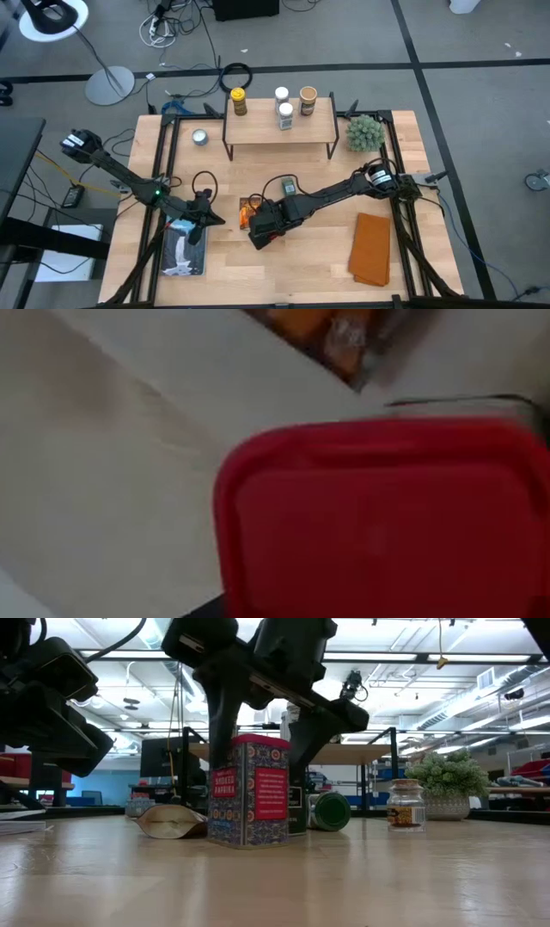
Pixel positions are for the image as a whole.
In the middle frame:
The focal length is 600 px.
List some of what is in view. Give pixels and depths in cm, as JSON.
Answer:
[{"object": "rectangular red metal tin lid", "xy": [397, 614], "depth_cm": 7.7}]

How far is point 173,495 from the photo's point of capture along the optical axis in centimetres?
18.5

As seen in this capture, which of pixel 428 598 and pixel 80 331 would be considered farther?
pixel 80 331

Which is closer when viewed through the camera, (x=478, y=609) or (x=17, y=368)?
(x=478, y=609)

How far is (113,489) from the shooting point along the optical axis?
194mm

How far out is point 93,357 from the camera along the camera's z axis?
18.9 cm

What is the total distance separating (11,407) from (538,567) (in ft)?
0.586

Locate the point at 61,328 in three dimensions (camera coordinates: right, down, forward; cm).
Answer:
(-6.1, -3.9, 19.1)

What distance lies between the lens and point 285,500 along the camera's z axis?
8.0cm

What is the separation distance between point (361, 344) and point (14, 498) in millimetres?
132

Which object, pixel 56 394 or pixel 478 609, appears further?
pixel 56 394

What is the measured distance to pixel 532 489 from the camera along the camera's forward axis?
6.8 centimetres

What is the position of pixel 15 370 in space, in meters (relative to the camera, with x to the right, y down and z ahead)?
(-0.078, -0.028, 0.201)

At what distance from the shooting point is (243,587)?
0.278 ft

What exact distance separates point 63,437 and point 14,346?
3.1 cm

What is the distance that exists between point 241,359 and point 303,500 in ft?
0.318

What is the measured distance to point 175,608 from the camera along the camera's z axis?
0.192 m

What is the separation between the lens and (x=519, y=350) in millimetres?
139
